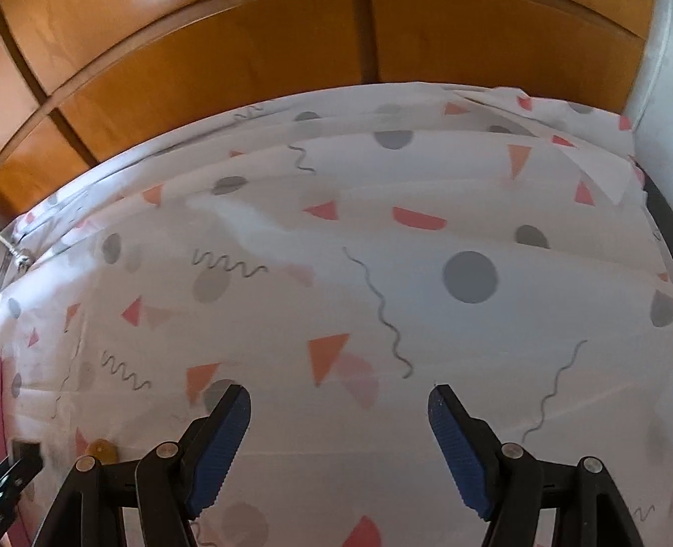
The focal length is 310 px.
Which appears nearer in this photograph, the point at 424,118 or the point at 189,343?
the point at 189,343

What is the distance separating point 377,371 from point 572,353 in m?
0.12

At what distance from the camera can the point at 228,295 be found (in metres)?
0.20

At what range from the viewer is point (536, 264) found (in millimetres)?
137

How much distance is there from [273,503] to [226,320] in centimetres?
12.1

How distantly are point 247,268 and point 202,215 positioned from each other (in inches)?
2.65

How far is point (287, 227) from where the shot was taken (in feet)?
0.65

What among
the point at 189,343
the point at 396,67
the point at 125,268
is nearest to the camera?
the point at 189,343

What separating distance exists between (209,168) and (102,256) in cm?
14.8

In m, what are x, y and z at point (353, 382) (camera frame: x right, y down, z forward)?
(0.009, 0.061, 0.162)

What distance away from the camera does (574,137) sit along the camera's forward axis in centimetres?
20.7

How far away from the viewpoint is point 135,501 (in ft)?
0.17

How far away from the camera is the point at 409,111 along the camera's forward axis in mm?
273

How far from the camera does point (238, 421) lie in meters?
0.09

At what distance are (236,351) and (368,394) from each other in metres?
0.09

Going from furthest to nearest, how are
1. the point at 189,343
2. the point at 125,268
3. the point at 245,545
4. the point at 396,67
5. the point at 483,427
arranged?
1. the point at 396,67
2. the point at 125,268
3. the point at 189,343
4. the point at 245,545
5. the point at 483,427

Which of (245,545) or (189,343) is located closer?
(245,545)

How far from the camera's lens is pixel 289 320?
0.616 feet

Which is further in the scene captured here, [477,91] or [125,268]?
[477,91]

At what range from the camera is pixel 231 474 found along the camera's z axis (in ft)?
0.47

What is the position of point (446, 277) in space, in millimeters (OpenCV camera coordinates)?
(60, 2, 160)

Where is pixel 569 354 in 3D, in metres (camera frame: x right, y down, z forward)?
(0.139, 0.044, 0.138)

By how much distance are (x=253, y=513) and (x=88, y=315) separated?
0.23 m
